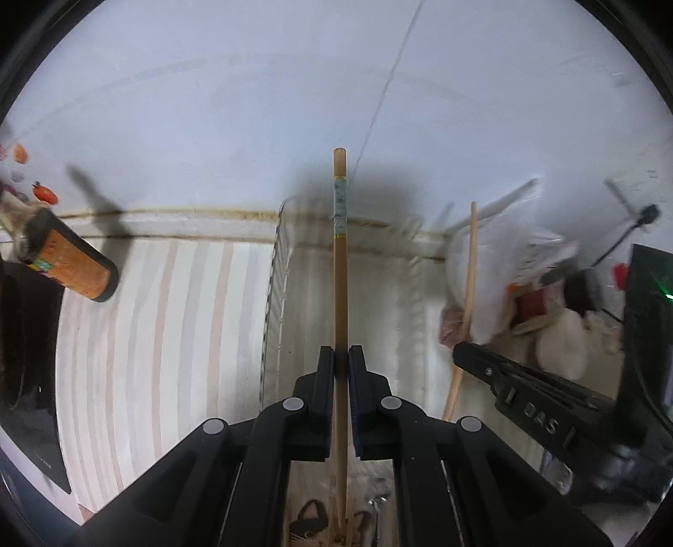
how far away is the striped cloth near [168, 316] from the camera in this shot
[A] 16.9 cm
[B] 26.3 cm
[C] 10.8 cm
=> [B]
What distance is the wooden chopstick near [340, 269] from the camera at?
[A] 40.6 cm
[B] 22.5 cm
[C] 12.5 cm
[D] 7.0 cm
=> [C]
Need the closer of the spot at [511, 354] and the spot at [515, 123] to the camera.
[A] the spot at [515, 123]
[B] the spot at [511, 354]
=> [A]
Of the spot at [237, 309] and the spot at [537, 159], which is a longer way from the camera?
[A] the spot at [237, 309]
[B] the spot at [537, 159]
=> [A]
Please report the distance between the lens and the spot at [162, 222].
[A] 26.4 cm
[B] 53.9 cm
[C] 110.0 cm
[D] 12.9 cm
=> [A]
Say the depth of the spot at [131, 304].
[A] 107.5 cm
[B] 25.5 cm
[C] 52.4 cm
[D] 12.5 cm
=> [B]
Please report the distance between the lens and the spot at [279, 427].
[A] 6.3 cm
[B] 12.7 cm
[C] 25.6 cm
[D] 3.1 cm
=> [A]
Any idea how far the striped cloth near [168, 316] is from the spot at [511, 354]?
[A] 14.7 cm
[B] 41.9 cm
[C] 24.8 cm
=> [B]
